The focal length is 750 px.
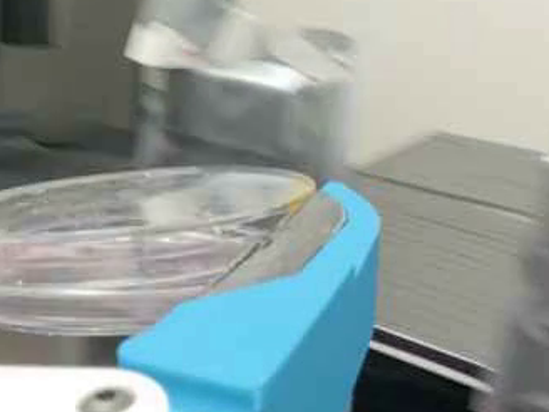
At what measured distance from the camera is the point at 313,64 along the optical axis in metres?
0.470

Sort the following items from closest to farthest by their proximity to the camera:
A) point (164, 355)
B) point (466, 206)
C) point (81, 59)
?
point (164, 355) < point (466, 206) < point (81, 59)

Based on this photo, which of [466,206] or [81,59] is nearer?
[466,206]

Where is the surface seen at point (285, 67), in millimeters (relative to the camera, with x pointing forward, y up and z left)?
(446, 82, -6)

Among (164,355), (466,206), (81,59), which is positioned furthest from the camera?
(81,59)

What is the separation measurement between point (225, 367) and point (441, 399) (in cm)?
30.2

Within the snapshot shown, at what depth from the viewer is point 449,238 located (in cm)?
51.6

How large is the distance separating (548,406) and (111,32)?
103.5cm

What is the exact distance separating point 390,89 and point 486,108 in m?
0.147

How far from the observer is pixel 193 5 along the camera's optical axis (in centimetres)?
42.2

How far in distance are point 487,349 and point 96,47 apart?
972 millimetres

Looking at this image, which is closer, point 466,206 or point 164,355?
point 164,355

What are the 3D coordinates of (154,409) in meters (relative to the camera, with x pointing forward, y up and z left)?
(0.068, -0.017, 0.010)

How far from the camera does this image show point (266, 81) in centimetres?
41.0

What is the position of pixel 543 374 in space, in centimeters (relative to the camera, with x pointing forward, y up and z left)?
(31.6, -7.0, -11.3)

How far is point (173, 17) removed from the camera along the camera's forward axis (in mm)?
418

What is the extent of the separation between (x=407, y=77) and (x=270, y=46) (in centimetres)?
64.8

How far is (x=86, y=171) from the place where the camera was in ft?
1.688

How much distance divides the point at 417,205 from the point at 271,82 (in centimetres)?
21.8

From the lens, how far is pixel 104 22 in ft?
3.927

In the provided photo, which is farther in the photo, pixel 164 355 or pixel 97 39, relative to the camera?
pixel 97 39

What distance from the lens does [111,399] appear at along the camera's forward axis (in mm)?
71

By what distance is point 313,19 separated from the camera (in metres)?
1.182
